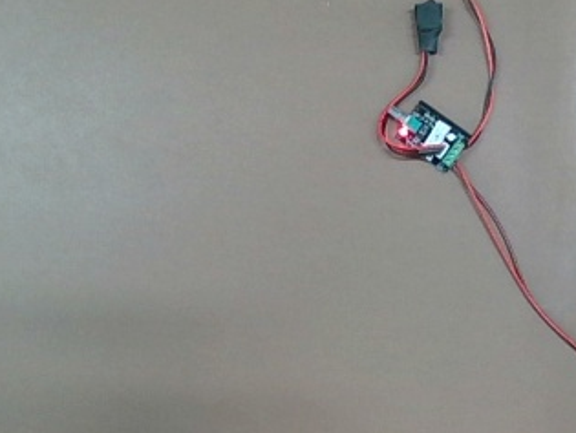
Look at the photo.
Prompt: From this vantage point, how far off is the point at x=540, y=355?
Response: 54.3 centimeters.

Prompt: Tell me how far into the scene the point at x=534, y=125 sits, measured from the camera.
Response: 54.6 centimeters.

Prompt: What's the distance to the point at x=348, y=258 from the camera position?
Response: 56.8 centimeters.

